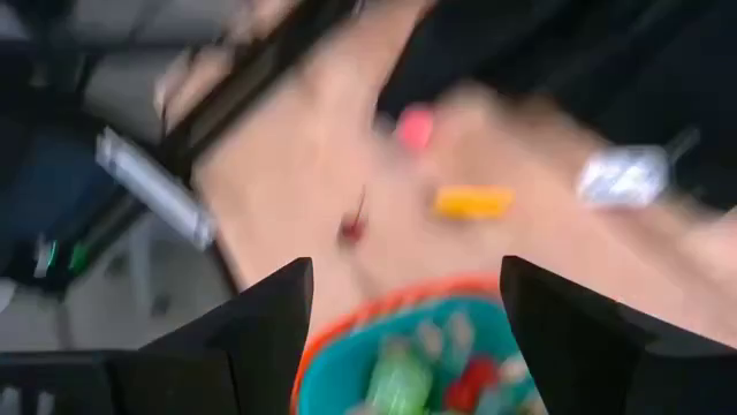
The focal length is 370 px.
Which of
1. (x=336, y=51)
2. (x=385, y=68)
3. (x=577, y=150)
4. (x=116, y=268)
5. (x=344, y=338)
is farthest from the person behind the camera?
(x=116, y=268)

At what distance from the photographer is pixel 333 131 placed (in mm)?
422

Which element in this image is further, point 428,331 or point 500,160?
point 500,160

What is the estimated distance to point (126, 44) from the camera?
0.359m

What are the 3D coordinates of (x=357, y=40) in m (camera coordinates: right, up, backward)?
(-0.021, 0.200, -0.446)

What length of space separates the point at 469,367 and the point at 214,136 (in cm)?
41.2

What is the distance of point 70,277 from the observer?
51.6cm

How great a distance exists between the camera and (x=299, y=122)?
445 millimetres

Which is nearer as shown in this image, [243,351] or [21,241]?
[243,351]

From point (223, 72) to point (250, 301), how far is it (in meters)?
0.507

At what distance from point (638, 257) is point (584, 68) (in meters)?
0.153

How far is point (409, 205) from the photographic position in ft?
1.182

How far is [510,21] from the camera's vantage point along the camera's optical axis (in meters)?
0.339

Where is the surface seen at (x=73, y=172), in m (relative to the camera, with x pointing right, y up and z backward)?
(-0.428, 0.051, -0.522)

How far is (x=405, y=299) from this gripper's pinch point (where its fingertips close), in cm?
14.5

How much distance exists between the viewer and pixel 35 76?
0.352 metres

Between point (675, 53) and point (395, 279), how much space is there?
29.3 centimetres

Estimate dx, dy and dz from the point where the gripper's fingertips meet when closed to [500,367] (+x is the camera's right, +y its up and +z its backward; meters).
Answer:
(0.084, -0.102, -0.172)

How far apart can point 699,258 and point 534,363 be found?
261 millimetres

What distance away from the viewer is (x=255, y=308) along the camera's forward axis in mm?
73

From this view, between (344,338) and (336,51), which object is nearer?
(344,338)

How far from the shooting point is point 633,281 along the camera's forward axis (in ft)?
0.899

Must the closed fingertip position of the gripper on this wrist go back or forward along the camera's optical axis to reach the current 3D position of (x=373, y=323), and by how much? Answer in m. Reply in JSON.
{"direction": "forward", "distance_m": 0.144}

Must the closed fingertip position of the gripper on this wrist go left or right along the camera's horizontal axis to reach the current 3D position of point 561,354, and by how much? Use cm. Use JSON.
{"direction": "right", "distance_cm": 2.8}

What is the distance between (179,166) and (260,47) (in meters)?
0.189

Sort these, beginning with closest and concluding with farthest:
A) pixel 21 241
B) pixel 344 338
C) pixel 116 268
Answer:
pixel 344 338 < pixel 21 241 < pixel 116 268

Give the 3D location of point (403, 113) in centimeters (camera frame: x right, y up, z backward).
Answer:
(2.9, 9.5, -37.5)
